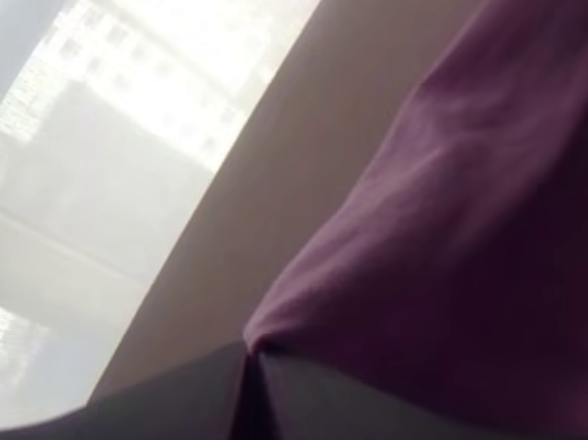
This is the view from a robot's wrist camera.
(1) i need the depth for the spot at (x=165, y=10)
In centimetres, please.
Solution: Close to 46.9 centimetres.
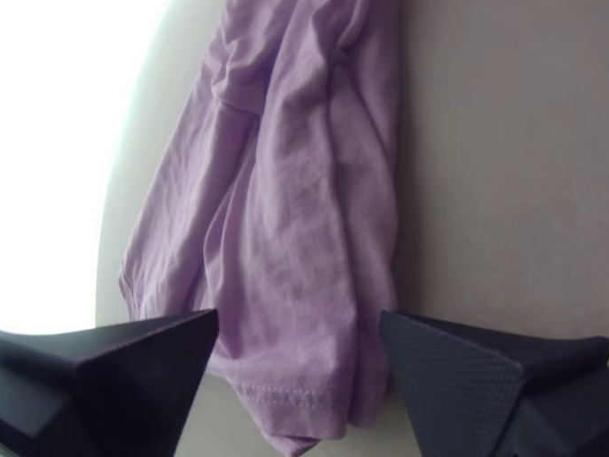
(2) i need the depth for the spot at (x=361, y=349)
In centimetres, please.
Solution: Close to 11.9 centimetres.
